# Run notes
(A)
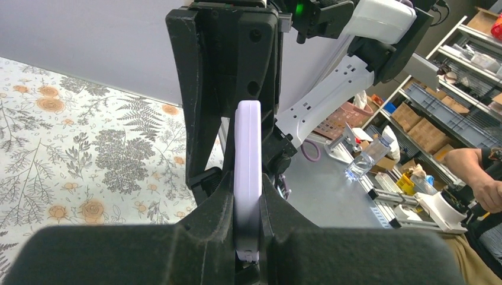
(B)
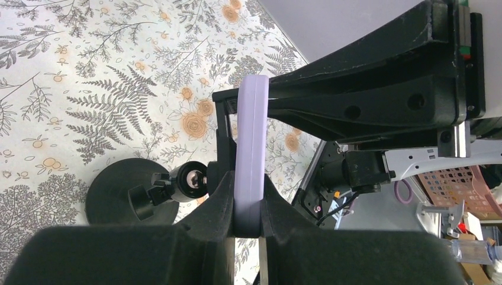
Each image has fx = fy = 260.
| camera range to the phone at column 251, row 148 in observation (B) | 10.5 cm |
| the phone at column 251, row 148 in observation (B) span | 6.8 cm |
